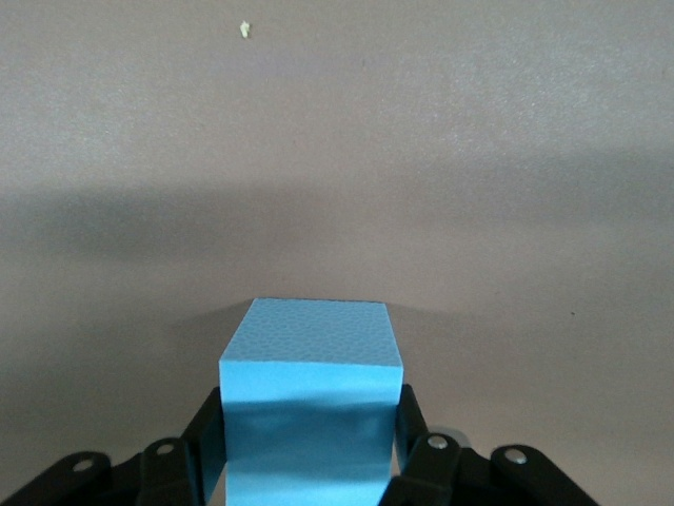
**How far is the blue block seen at (311, 405) from me, looking through this camera?
1. 8.1 cm
2. 21.7 cm
3. 5.0 cm
4. 13.2 cm**
4

**What distance is point (591, 323) from the camera at?
1. 64.4 cm
2. 19.1 cm
3. 43.0 cm
4. 28.7 cm**
2

**Give the range difference of point (514, 345) relative to point (232, 80).
1. 1.4 cm
2. 2.8 cm
3. 5.4 cm
4. 0.7 cm**
2

**Camera distance of point (53, 290)?
1. 26.8 cm
2. 12.7 cm
3. 38.8 cm
4. 18.5 cm**
4

**Give the depth of point (51, 343) relative to the camera.
1. 9.8 cm
2. 5.1 cm
3. 19.0 cm**
3

**How far does point (63, 190) sit from the blue block seen at (311, 405)?
1. 7.9 cm
2. 14.1 cm
3. 25.1 cm**
2

**Checking: how far is point (567, 140) from my camera right now?
1. 9.4 cm
2. 5.1 cm
3. 17.2 cm**
3

**distance camera point (63, 190)
1. 11.9 cm
2. 17.5 cm
3. 8.1 cm**
2

